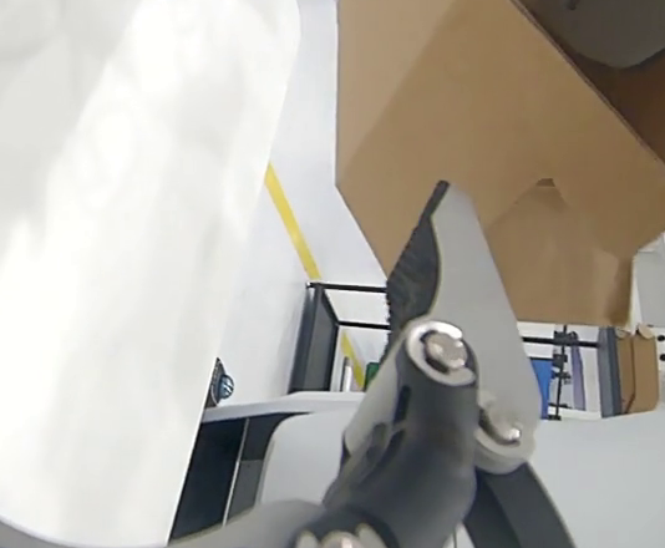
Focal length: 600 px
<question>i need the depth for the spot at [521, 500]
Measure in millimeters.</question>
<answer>94 mm</answer>
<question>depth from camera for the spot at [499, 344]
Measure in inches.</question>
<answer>4.0 in</answer>
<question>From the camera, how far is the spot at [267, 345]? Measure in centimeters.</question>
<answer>228.8 cm</answer>
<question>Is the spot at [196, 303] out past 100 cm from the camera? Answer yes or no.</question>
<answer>no</answer>
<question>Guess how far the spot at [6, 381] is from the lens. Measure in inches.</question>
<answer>9.8 in</answer>
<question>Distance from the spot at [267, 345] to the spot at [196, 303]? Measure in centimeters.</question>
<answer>185.8 cm</answer>
